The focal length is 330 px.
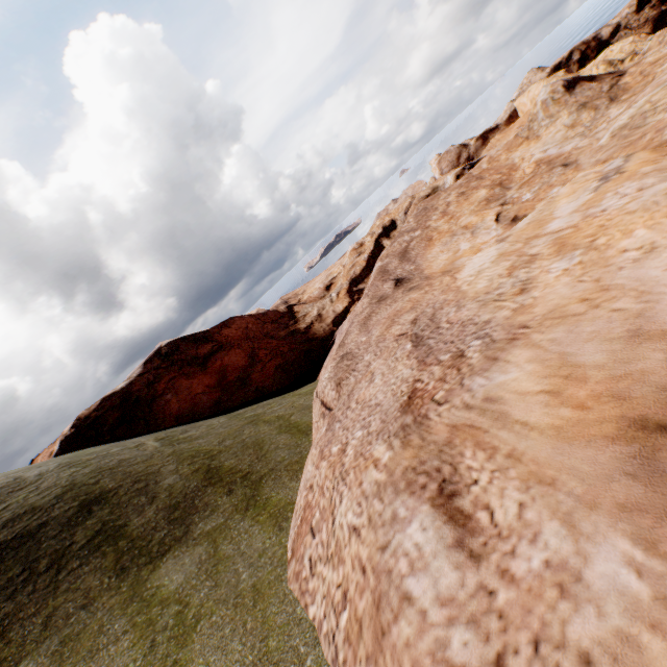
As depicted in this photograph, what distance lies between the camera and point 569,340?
606 cm

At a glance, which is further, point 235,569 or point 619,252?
point 235,569

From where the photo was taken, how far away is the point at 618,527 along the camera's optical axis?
3221mm

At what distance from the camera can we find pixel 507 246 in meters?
10.9

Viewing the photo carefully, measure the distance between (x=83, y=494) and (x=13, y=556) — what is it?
7.46 feet

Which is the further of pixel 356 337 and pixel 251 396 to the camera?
pixel 251 396

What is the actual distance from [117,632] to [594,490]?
9.73 m

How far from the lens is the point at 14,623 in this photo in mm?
8203

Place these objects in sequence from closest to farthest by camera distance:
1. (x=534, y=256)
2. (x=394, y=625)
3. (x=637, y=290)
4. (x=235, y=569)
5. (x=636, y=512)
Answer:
(x=636, y=512) < (x=394, y=625) < (x=637, y=290) < (x=235, y=569) < (x=534, y=256)

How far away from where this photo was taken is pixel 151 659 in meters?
6.39

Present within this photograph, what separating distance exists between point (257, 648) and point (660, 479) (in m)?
6.35

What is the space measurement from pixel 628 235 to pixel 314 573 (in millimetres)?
9607

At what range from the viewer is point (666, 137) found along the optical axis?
36.9 feet

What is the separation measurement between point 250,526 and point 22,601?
6.12 meters

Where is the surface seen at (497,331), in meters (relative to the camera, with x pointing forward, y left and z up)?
(7.54, -3.71, 0.04)

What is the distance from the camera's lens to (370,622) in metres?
4.28

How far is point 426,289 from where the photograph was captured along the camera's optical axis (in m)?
13.6

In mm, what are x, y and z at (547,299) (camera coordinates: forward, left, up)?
(7484, -4806, 760)

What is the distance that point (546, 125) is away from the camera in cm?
2286

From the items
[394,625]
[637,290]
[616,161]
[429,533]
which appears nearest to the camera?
[394,625]

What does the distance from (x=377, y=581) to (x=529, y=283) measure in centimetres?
759

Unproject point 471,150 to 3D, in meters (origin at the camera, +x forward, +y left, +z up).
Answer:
(57.16, -23.67, 31.35)

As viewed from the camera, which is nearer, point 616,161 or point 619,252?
point 619,252
